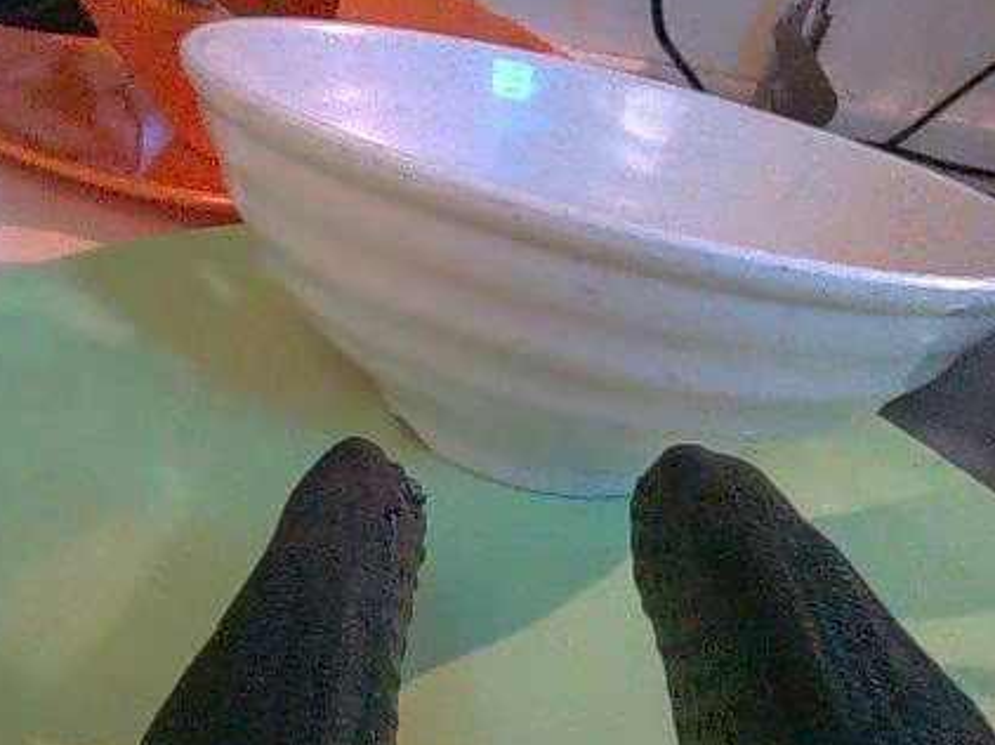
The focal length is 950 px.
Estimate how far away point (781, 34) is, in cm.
54.1
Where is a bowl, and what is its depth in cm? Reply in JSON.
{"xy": [623, 241], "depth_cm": 11.6}
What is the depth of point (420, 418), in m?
0.174
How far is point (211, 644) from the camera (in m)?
0.070
